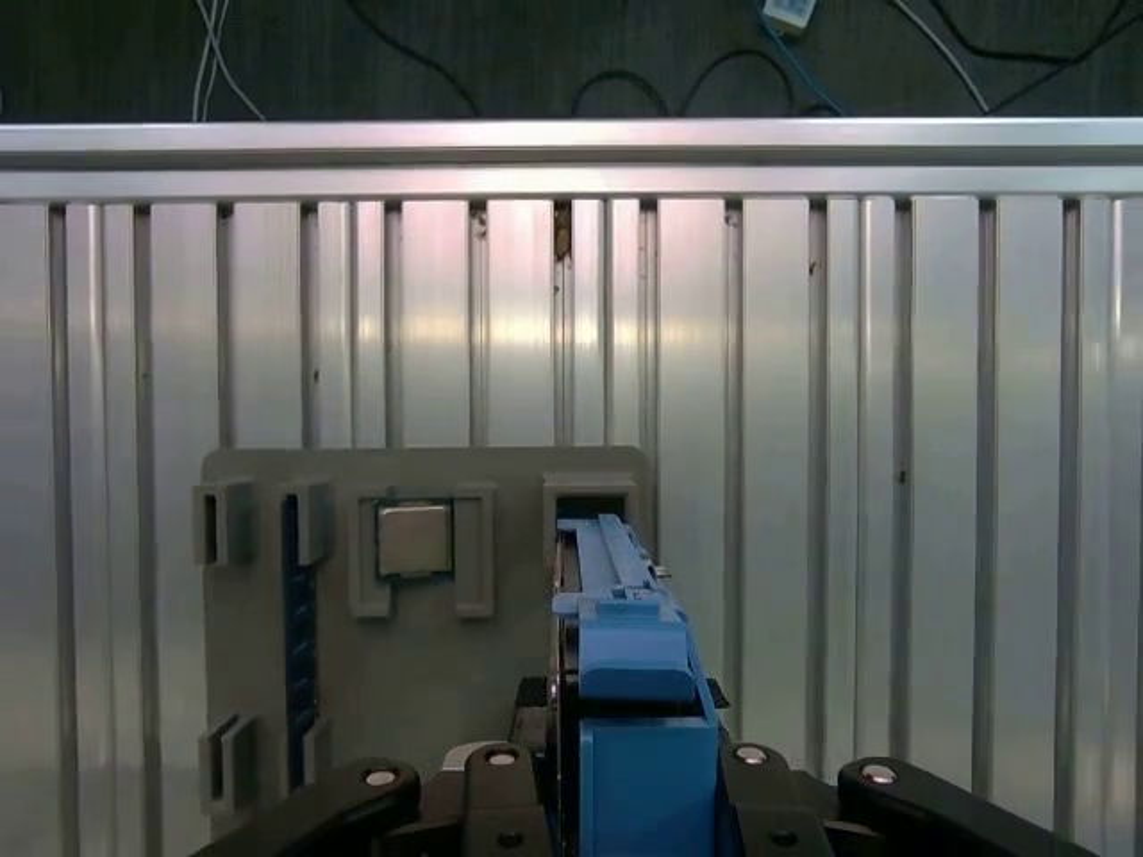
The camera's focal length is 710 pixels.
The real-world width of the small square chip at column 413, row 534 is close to 3.2cm.
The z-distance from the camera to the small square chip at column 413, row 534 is 31.8cm.
